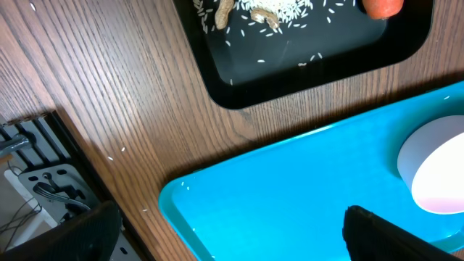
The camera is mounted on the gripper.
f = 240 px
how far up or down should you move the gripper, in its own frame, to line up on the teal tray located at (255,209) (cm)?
17.2 centimeters down
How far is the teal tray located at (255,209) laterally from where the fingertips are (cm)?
3.2 centimeters right
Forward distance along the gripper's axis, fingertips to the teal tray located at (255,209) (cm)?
17.8 centimeters
